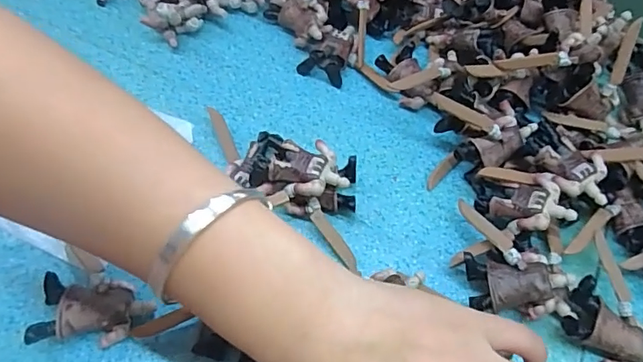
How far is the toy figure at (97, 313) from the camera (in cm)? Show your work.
Edges: (44, 300), (153, 316)
Physical size ≈ 6.3 cm
Size in pixels = √((153 - 44)² + (316 - 300)²) = 110 px
Focal length ≈ 490 px
Distance from the camera = focal length × physical size / size in pixels = 490 × 6.3 / 110 = 28.1 cm
